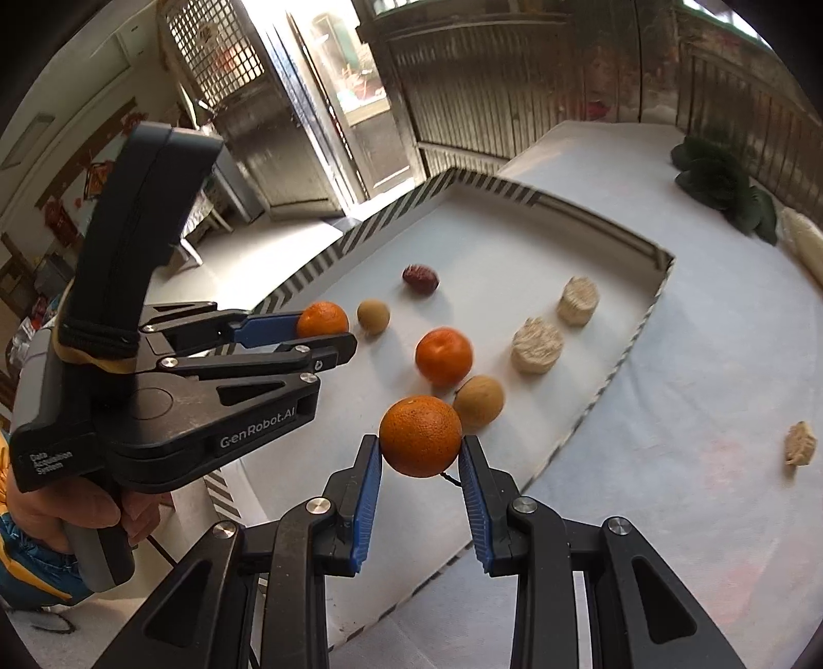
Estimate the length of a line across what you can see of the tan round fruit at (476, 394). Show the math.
Actual size ≈ 2.5 cm
Edges: (469, 379), (490, 422)
Apparent size = √((490 - 469)² + (422 - 379)²) = 48 px
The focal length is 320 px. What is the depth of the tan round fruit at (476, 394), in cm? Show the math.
Depth = focal length · actual size / apparent size = 320 · 2.5 / 48 = 16.7 cm
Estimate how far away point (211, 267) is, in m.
2.04
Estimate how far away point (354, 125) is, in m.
1.45
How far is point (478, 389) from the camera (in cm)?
16.3
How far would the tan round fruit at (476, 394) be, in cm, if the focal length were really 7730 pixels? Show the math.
Depth = focal length · actual size / apparent size = 7730 · 2.5 / 48 = 402.6 cm
